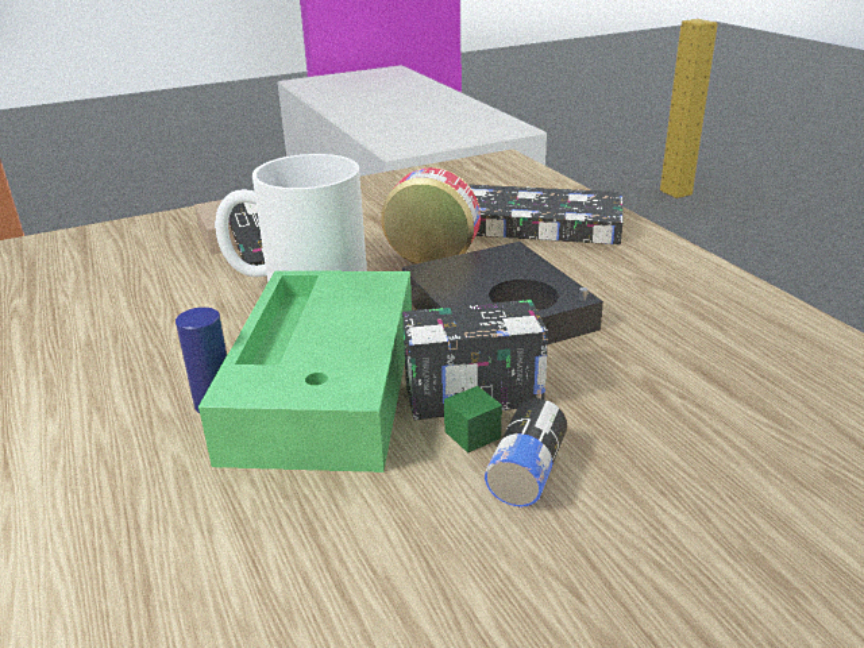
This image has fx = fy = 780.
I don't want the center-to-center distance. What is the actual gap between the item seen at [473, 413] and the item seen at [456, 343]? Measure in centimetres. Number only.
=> 0.4
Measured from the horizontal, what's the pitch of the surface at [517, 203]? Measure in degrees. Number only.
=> 0
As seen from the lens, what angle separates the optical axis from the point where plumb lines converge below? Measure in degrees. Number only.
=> 60
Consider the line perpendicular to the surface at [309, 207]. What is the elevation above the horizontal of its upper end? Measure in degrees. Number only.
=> 0
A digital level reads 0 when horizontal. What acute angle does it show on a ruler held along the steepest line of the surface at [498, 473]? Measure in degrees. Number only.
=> 90
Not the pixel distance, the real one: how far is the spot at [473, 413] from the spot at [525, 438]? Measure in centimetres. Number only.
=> 4.4
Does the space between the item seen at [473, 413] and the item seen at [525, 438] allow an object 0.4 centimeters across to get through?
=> Yes.
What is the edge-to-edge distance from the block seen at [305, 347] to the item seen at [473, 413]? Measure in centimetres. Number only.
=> 3.4
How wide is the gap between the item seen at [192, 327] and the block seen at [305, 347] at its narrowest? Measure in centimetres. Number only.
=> 0.5
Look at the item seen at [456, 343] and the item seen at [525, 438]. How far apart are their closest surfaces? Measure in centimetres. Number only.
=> 2.7
